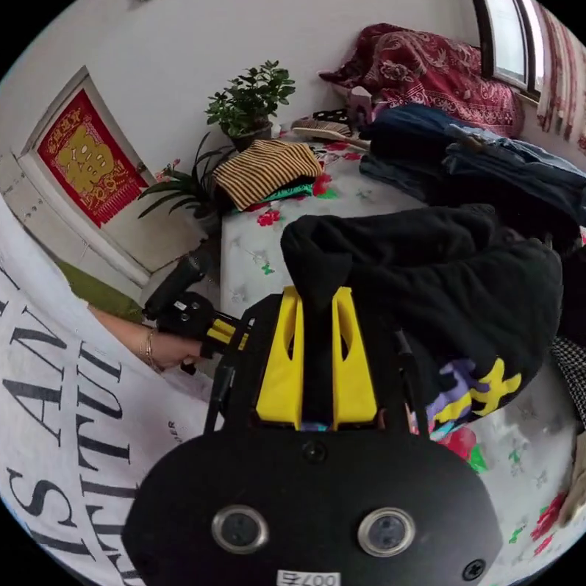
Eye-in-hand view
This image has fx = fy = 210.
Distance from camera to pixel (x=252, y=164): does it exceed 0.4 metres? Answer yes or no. Yes.
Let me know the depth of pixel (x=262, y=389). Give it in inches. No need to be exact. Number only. 3
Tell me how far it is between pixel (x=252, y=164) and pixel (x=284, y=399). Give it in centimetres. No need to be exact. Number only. 76
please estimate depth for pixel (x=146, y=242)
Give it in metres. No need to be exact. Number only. 1.57
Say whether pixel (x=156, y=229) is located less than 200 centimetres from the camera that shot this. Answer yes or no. Yes.
